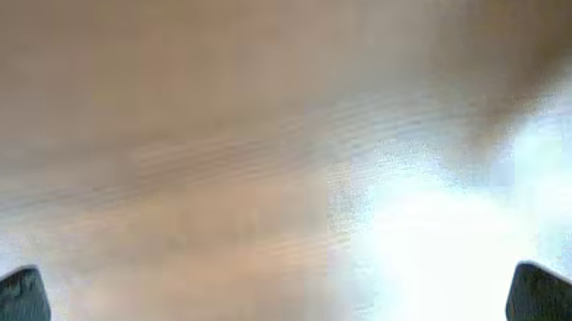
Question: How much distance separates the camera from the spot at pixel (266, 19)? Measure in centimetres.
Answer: about 28.8 cm

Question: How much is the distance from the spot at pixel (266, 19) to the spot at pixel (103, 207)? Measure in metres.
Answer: about 0.158 m

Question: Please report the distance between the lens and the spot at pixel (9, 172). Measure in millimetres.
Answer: about 286 mm

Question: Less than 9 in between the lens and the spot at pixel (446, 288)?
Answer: nope

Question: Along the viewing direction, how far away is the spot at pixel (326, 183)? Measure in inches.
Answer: about 13.2 in

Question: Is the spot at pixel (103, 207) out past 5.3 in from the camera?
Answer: yep

